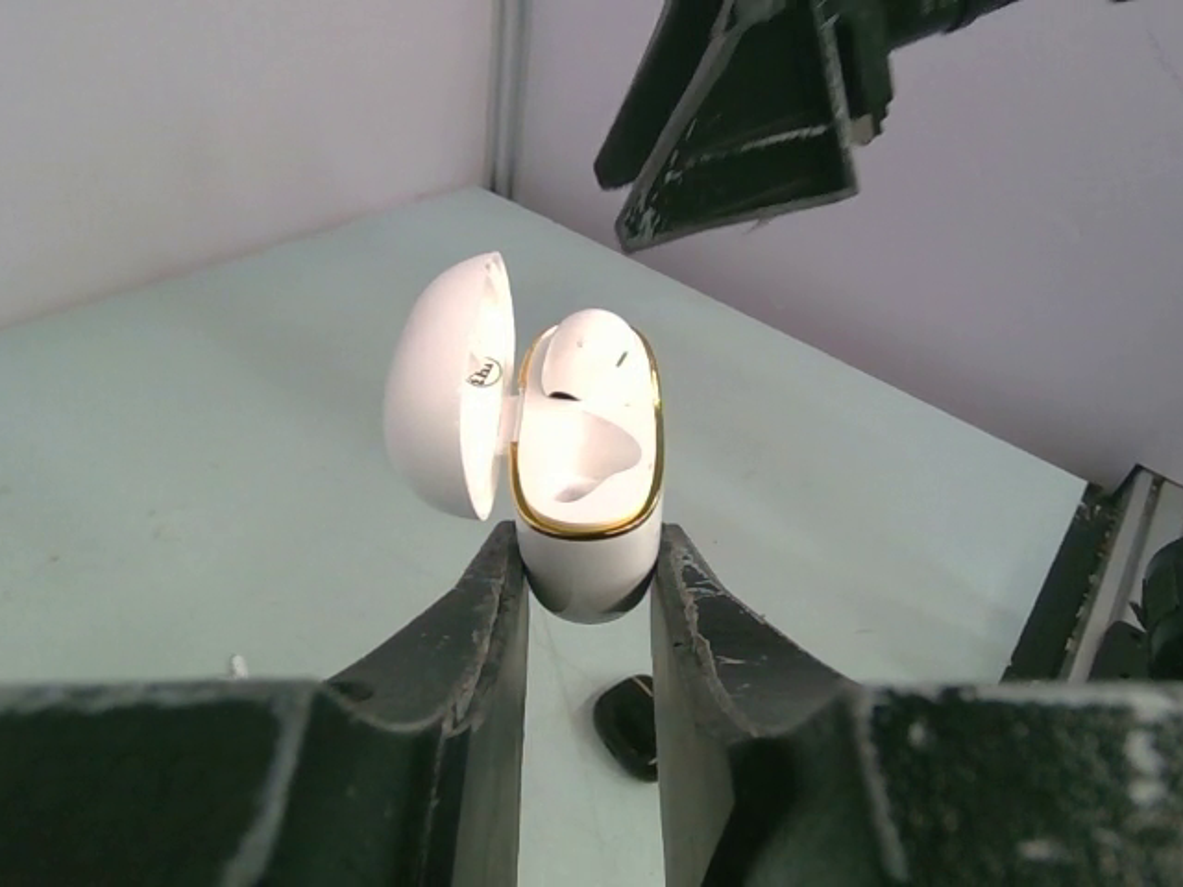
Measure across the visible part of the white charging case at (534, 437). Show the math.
Actual span ≈ 4.3 cm
Edges: (394, 359), (660, 508)
Span in the image = √((660 − 394)² + (508 − 359)²) = 305 px
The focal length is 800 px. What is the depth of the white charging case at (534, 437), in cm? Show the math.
Depth = focal length × actual span / span in the image = 800 × 4.3 / 305 = 11.3 cm
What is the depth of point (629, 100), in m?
0.317
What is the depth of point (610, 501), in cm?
11.4
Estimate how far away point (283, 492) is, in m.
0.510
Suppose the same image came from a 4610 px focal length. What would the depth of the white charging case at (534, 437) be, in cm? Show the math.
Depth = focal length × actual span / span in the image = 4610 × 4.3 / 305 = 65.0 cm
